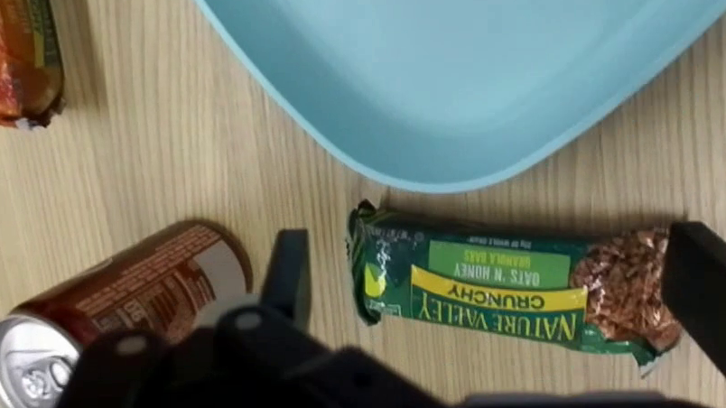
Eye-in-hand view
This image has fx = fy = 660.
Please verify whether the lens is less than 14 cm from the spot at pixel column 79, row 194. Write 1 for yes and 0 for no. 0
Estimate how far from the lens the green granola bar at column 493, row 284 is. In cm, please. I'd say 25.1 cm.
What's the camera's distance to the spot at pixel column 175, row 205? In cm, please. I'd say 32.7 cm.
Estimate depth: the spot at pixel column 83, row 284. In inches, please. 10.0 in, roughly.
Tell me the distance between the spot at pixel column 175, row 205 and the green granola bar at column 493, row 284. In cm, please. Roughly 16.4 cm.
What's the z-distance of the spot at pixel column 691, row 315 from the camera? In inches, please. It's about 5.7 in away.
